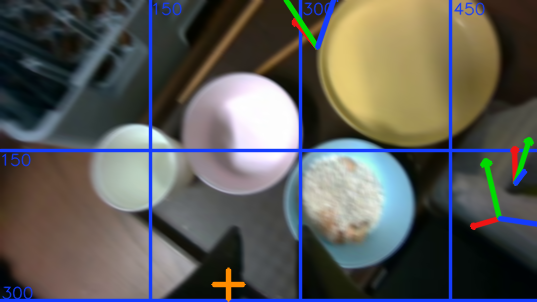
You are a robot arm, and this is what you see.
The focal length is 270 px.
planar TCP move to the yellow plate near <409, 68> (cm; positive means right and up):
16, 3
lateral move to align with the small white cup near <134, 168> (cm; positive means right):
-13
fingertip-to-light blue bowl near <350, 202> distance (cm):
22
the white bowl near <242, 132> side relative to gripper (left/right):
left
